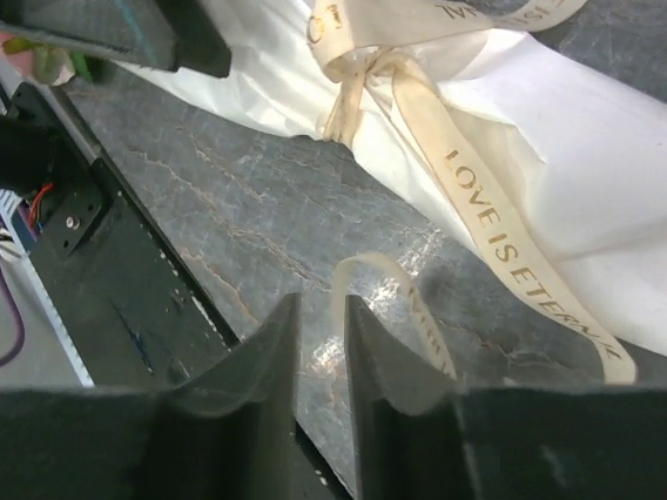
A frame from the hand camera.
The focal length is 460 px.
Question: What's the distance to point <617, 227> from the camera position in centimeters? Answer in JSON.
Answer: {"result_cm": 16.9}

Question: In three-dimensional space, how far apart are point <617, 227> and point <19, 103> in centimeters? Answer in JSON.
Answer: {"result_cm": 51.1}

Question: How far apart, point to point, are point <384, 455> and point <54, 106> in centimeters? Answer in JSON.
Answer: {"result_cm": 48.9}

Question: Say whether point <54, 106> sits closer to the lens than point <310, 297> does. Answer in JSON.
Answer: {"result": false}

Question: Pick the farther one: point <4, 330> or point <384, 455>. Answer in JSON.
Answer: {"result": "point <4, 330>"}

